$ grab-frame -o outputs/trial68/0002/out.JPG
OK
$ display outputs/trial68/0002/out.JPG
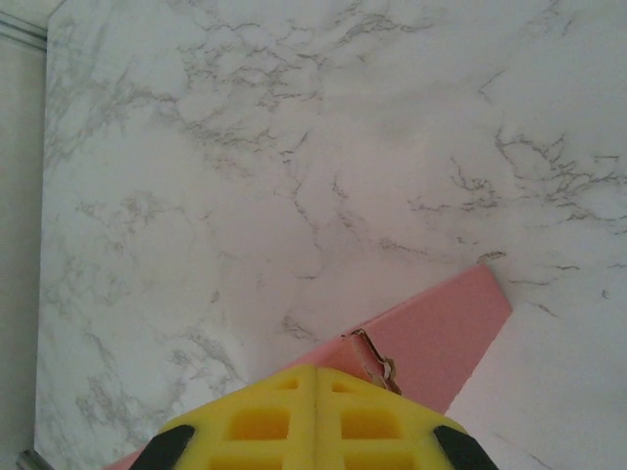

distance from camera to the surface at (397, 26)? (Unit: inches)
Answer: about 9.1 inches
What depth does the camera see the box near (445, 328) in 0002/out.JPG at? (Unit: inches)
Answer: about 5.3 inches
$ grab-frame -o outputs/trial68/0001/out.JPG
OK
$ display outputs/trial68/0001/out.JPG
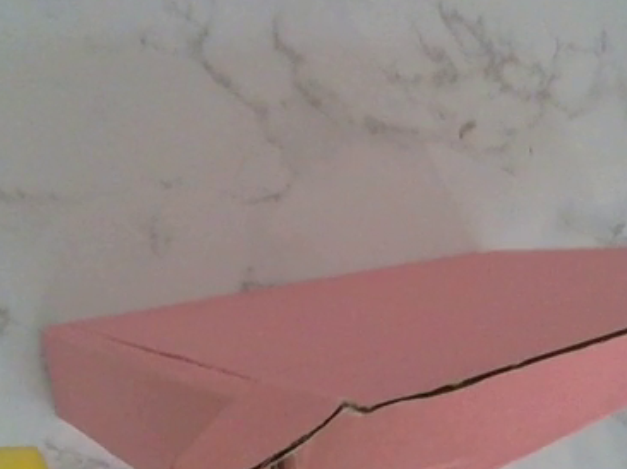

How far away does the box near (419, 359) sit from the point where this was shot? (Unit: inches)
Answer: about 4.4 inches
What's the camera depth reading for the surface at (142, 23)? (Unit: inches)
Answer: about 9.7 inches
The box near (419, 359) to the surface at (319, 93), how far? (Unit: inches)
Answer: about 7.4 inches
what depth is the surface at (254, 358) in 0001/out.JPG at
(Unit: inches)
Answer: about 5.1 inches
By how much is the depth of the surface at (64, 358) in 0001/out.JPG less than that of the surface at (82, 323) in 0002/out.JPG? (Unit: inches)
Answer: 12.5 inches
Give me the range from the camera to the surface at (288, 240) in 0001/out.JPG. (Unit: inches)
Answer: about 10.3 inches
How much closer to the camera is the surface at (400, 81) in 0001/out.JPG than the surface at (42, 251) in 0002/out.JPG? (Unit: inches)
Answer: 12.2 inches
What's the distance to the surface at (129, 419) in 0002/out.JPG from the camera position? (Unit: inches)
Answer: about 16.5 inches
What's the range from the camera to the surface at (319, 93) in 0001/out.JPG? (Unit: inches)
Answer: about 11.2 inches
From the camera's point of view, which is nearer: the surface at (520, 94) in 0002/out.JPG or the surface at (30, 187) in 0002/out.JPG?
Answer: the surface at (520, 94) in 0002/out.JPG
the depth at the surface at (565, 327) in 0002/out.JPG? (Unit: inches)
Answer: about 6.8 inches
